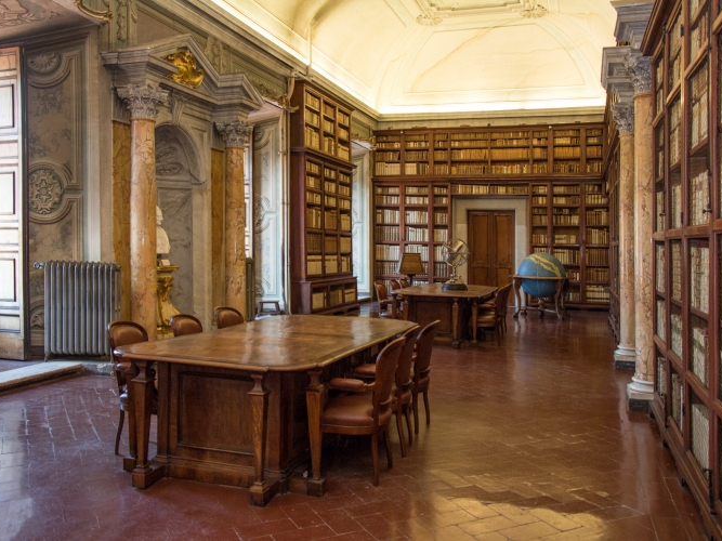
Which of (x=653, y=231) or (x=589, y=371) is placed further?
(x=589, y=371)

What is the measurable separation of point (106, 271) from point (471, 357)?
4209 millimetres

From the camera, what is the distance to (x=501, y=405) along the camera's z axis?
528 centimetres

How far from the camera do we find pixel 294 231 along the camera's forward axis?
10846 mm

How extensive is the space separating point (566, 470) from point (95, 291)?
15.4 ft

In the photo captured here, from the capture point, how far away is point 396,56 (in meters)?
14.0

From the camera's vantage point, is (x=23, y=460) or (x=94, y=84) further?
(x=94, y=84)

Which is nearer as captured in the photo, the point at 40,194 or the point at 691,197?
the point at 691,197

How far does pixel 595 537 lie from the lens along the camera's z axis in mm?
2838

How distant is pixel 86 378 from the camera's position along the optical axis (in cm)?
616

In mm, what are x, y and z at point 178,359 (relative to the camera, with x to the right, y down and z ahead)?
(-964, 470, 3336)

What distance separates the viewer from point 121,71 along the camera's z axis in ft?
21.5

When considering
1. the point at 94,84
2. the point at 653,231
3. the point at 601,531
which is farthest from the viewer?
the point at 94,84

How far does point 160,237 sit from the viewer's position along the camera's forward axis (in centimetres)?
732

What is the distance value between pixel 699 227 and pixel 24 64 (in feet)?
21.6

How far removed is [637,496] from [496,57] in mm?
12226

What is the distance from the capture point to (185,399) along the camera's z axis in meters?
3.58

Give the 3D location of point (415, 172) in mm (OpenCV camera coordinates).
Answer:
(1269, -2297, 14834)

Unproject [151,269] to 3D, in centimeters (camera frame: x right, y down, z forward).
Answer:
(-221, -1, 668)

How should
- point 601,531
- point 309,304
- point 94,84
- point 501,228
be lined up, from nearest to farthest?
point 601,531
point 94,84
point 309,304
point 501,228

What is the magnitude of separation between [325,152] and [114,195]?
5.58 meters

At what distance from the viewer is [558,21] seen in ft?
41.8

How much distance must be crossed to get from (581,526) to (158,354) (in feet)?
7.53
